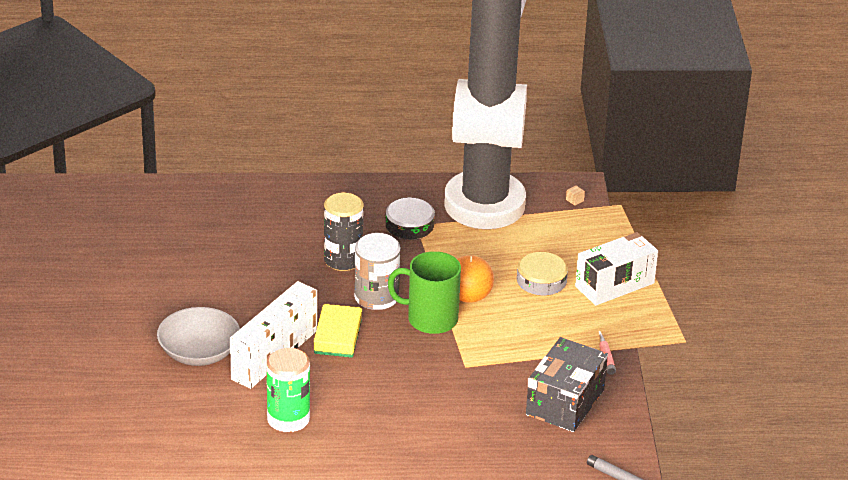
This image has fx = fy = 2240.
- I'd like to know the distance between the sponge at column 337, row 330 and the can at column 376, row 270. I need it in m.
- That's roughly 0.12 meters.
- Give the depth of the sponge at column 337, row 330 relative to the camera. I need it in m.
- 3.63 meters, roughly.
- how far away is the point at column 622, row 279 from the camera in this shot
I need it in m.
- That's 3.75 meters.
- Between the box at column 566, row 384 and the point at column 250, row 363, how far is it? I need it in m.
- That's roughly 0.50 meters.
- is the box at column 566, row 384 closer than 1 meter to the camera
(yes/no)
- No
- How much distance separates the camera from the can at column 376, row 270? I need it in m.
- The depth is 3.67 meters.
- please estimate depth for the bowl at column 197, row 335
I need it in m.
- Around 3.65 meters.
